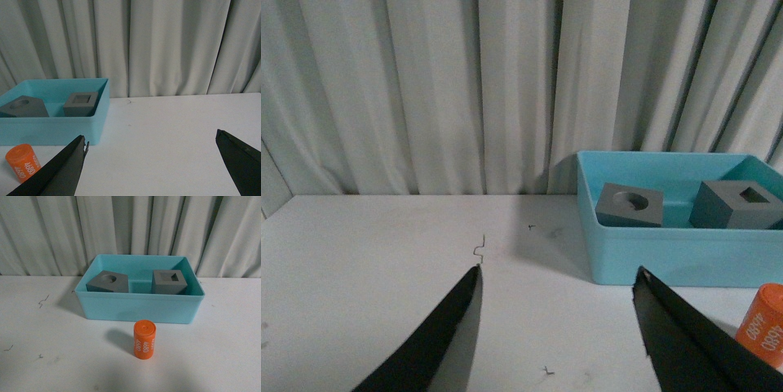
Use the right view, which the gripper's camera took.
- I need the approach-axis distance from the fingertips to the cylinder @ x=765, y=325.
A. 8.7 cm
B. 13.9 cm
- B
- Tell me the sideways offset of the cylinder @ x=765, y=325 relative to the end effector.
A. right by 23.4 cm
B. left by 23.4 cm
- A
